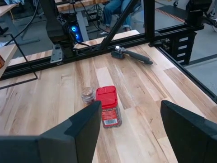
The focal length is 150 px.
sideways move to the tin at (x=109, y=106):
33 millimetres left.
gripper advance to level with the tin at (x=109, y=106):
177 millimetres.
